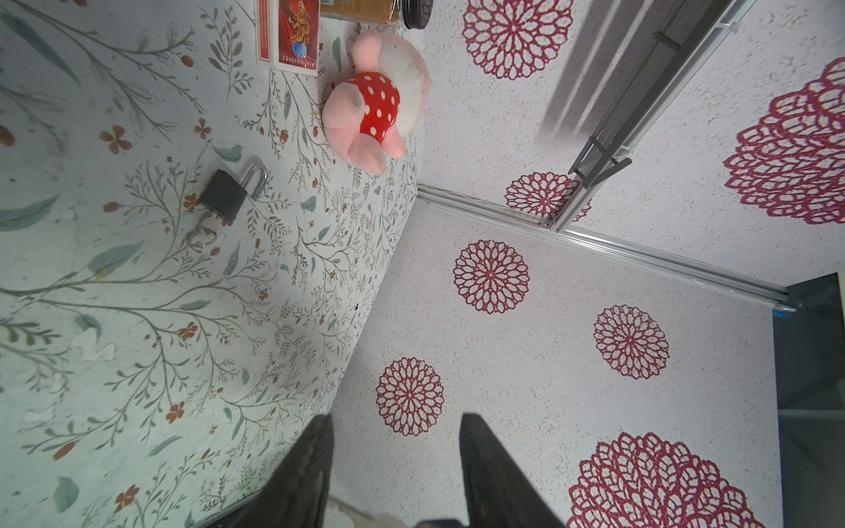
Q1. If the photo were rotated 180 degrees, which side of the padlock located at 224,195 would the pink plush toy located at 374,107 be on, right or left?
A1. left

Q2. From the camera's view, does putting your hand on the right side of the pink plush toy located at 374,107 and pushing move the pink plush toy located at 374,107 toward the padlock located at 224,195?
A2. yes

